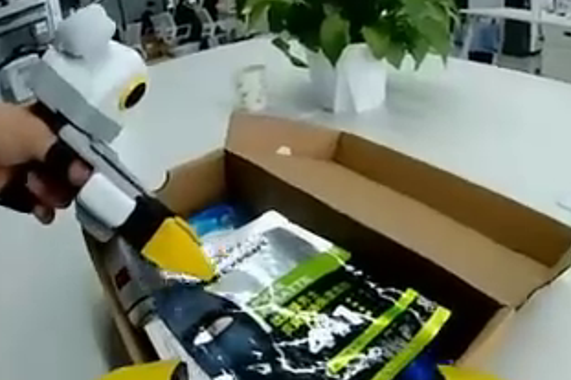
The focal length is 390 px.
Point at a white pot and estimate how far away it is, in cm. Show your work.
Pixel: (347, 89)
Endpoints: (313, 85), (386, 73)
Span in the image = sqrt((386 - 313)**2 + (85 - 73)**2) = 74 px
True span ~ 13.5 cm
Distance from the camera = focal length * true span / span in the image = 390 * 13.5 / 74 = 71.1 cm
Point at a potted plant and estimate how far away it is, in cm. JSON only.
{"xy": [358, 11], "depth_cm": 56.5}
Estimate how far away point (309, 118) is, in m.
0.690
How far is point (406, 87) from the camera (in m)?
0.825
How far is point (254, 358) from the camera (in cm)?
18.4
